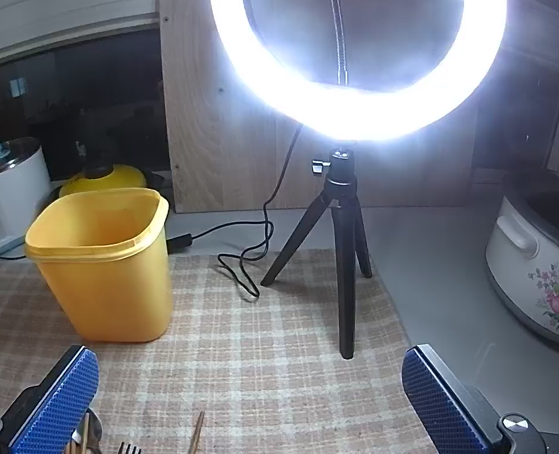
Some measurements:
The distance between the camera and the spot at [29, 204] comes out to 20 inches.
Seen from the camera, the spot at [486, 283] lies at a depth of 18 inches.
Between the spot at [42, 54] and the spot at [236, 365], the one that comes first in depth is the spot at [236, 365].
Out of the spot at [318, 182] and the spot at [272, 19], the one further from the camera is the spot at [318, 182].
